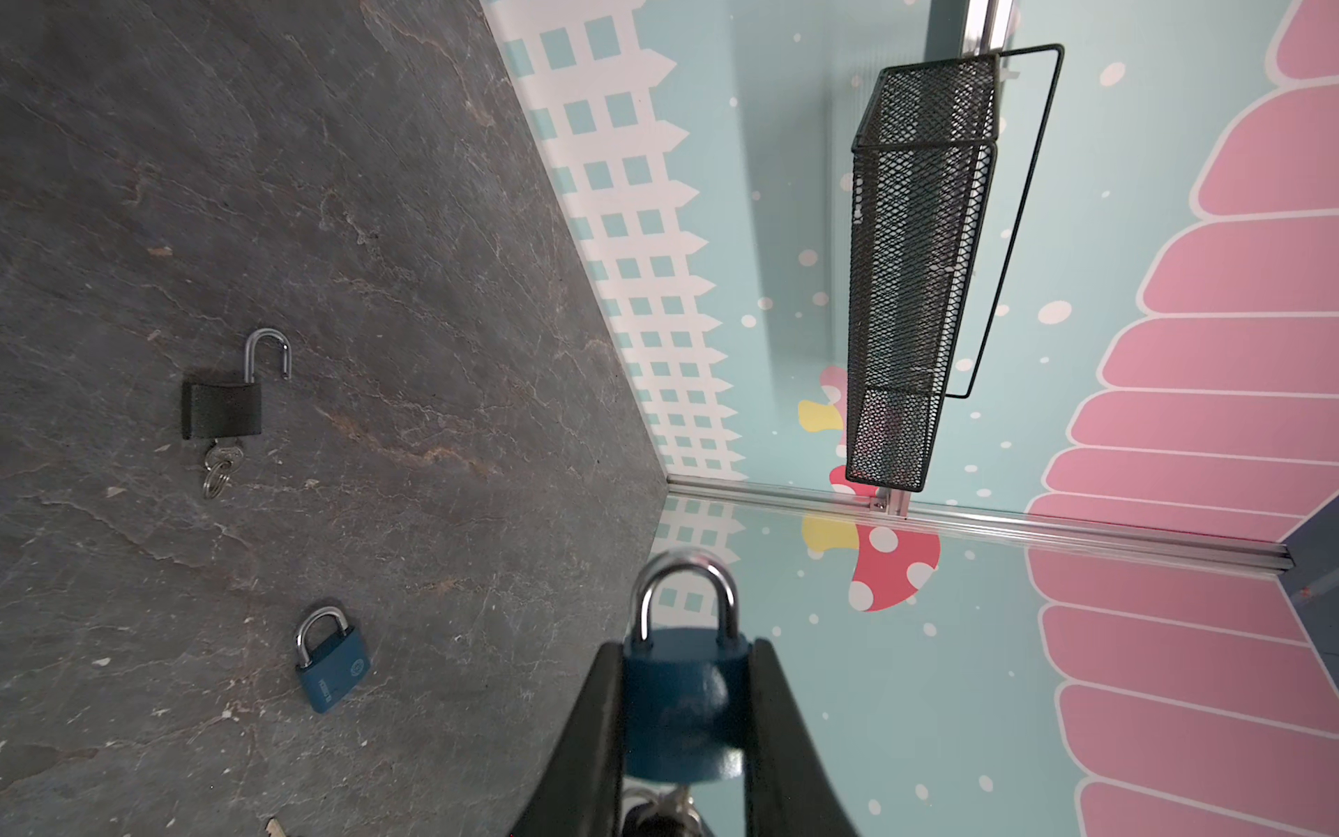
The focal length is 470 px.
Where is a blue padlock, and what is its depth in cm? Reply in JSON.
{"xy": [332, 667], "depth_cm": 31.3}
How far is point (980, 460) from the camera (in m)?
0.73
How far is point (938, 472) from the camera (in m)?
0.77
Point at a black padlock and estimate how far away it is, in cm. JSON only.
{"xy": [220, 408], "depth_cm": 25.1}
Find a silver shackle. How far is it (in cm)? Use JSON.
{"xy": [676, 559], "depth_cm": 9.0}
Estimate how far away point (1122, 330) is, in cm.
53.2
